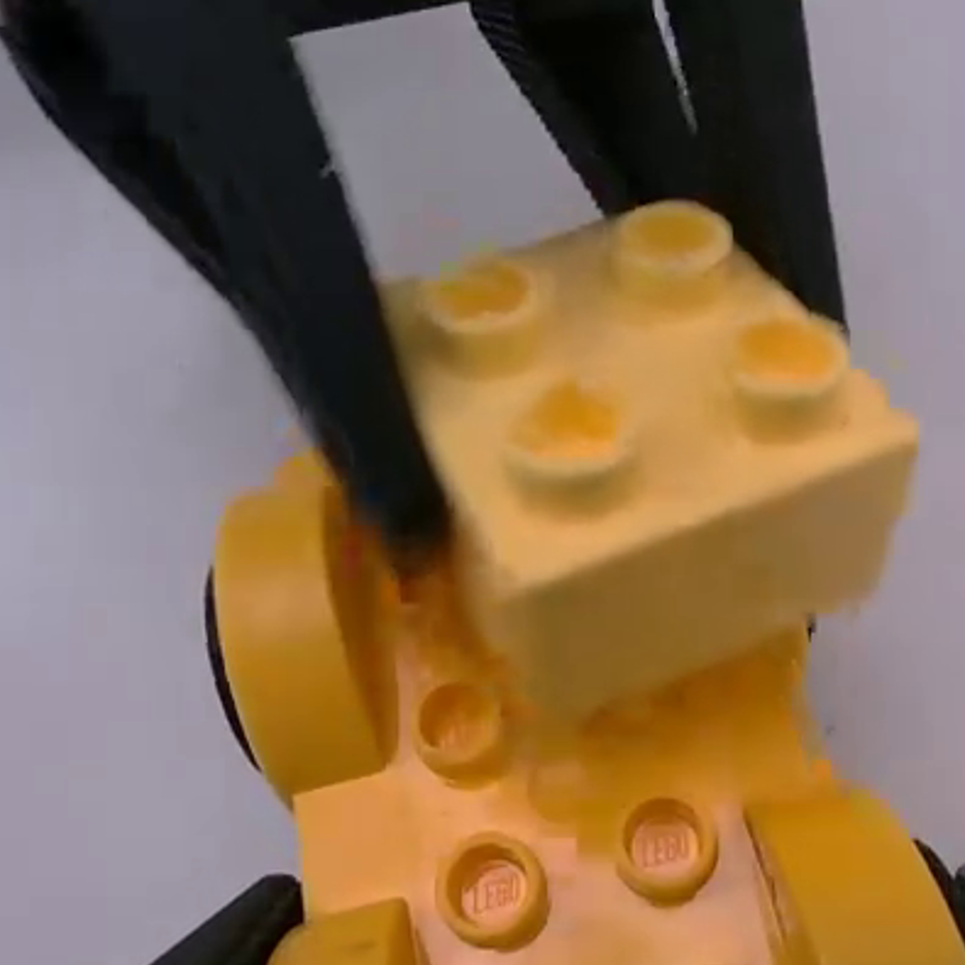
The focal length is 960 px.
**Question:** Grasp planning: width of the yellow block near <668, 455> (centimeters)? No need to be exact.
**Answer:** 3 cm

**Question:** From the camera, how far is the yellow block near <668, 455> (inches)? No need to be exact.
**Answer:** 3 in

